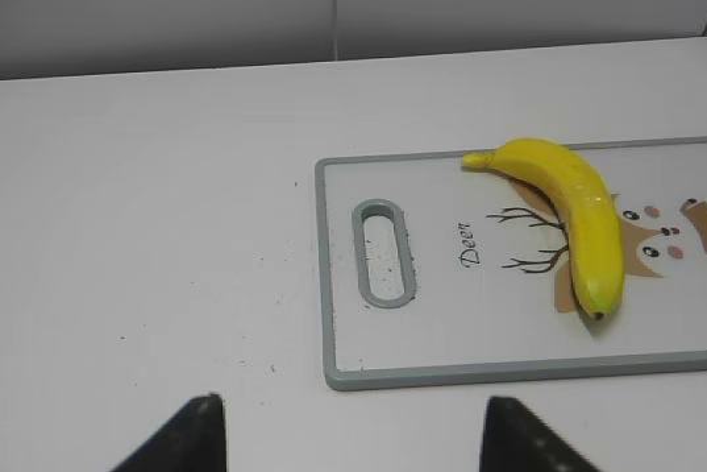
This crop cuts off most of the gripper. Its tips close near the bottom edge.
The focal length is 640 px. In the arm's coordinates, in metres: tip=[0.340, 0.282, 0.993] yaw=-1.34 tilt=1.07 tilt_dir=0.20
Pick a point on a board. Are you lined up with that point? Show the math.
Board: at (468, 357)
Where the gripper would land, going straight down: below the picture
Error right in the picture ≈ 0.092 m
Error up in the picture ≈ 0.184 m
Picture right, in the arm's axes = (cos(yaw), sin(yaw)) = (cos(-1.34), sin(-1.34)) = (0.229, -0.973)
Picture up, in the arm's axes = (-sin(yaw), cos(yaw)) = (0.973, 0.229)
Move = error right × picture right + error up × picture up = 0.092 × (0.229, -0.973) + 0.184 × (0.973, 0.229) = (0.200, -0.047) m
Goal = tip + move = (0.340, 0.282) + (0.200, -0.047) = (0.540, 0.235) m
Distance to move = √(0.200² + (-0.047)²) = 0.205 m
Lined up (within 0.02 m)? 0.205 ≥ 0.02, so no
